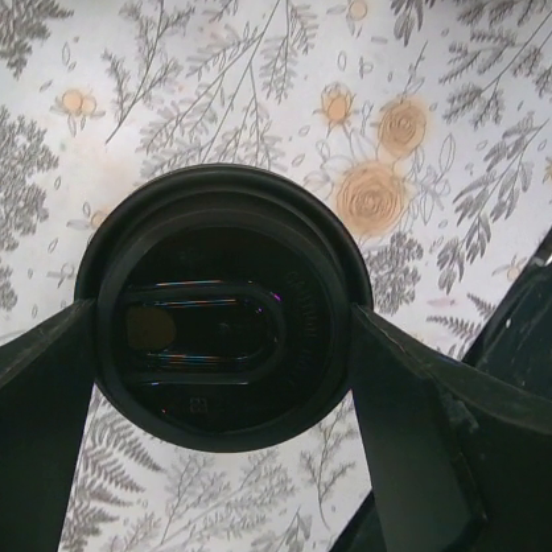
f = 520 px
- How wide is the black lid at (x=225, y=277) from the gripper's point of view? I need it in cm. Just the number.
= 7.8
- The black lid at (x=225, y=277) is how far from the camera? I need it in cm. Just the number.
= 13.8
